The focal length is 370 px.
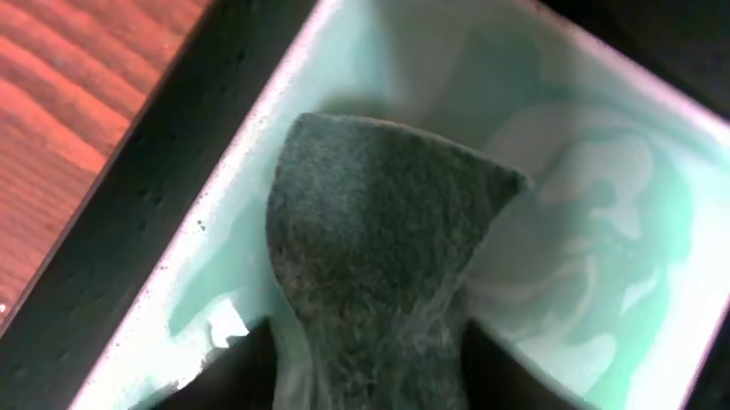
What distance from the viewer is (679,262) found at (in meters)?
0.128

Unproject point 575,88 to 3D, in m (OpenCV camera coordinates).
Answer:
(0.071, -0.040, 0.126)

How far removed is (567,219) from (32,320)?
16.9 cm

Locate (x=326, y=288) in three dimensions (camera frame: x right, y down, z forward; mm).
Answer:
(-11, 22, 101)

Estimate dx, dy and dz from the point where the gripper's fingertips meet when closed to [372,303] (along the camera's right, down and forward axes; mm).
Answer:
(2, -8, 4)

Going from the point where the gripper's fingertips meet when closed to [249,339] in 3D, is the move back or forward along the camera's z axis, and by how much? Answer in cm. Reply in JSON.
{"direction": "back", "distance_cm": 1.8}

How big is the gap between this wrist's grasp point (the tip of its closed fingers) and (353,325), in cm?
0.5

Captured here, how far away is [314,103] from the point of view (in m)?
0.116

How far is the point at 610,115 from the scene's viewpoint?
12.7cm

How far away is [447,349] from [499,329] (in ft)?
0.092

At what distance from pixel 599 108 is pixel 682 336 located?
0.084 m

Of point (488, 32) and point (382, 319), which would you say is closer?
point (382, 319)

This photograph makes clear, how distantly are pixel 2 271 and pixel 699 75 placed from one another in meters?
0.228

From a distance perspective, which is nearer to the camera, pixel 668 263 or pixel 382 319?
pixel 382 319

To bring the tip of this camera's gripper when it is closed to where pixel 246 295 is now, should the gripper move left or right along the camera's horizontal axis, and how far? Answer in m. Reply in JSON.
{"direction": "left", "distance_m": 0.036}

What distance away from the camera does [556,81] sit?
125 mm

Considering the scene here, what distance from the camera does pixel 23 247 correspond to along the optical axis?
111 mm

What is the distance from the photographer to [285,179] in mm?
106

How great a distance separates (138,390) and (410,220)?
0.311 feet

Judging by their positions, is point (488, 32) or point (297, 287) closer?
point (297, 287)

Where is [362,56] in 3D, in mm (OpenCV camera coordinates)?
(-2, -48, 118)

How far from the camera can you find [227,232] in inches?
4.43

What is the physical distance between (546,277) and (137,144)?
0.451 ft

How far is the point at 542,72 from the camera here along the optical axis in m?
0.124

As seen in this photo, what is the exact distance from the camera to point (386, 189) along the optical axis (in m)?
0.103
